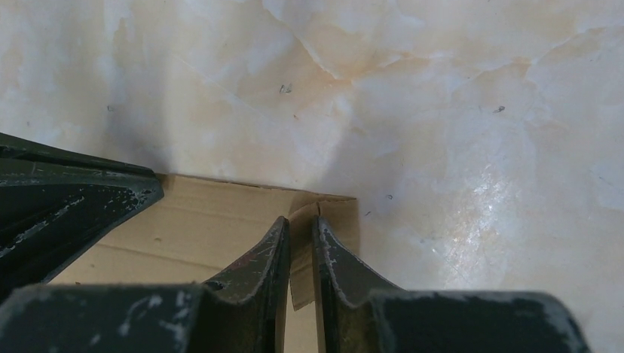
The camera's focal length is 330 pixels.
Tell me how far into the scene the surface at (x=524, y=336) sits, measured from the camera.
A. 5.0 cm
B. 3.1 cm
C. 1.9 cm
B
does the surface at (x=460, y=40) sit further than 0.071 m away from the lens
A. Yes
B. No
A
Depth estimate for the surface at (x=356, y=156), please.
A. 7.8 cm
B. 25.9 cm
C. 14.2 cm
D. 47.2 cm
C
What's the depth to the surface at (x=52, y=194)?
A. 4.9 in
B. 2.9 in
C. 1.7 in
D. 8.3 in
A
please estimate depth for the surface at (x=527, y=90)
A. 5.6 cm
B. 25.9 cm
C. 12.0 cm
C
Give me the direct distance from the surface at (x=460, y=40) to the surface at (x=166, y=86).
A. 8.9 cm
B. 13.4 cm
B
